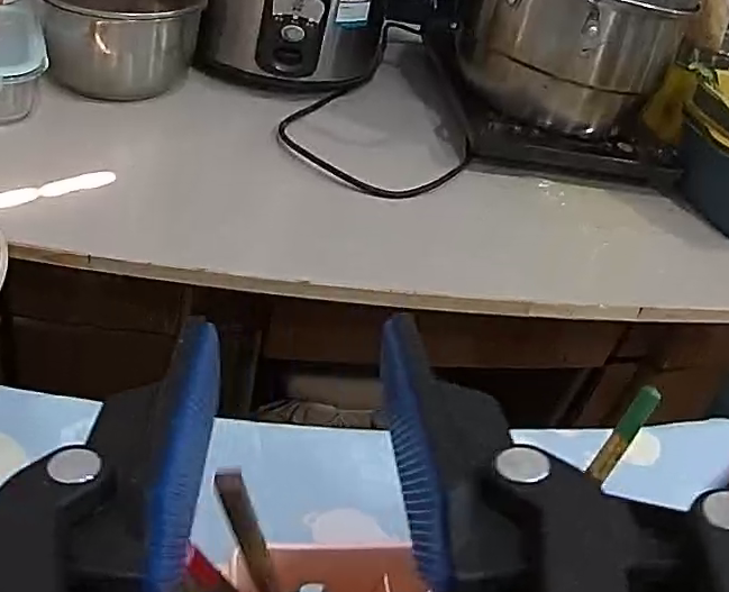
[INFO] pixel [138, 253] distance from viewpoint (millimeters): 513
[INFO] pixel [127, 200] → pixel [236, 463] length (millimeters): 255
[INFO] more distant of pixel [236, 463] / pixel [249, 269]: pixel [249, 269]
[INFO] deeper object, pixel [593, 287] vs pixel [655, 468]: pixel [593, 287]
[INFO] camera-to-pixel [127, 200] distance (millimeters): 557
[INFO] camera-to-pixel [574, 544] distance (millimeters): 76
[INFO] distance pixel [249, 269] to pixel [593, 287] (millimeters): 307
